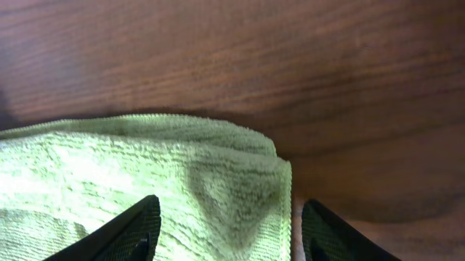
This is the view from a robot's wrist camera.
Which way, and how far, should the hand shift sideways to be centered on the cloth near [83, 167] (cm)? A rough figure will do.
left: 9 centimeters
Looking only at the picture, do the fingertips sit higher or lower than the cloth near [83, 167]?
lower
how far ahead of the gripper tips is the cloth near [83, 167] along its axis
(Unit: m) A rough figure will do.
roughly 0.05 meters
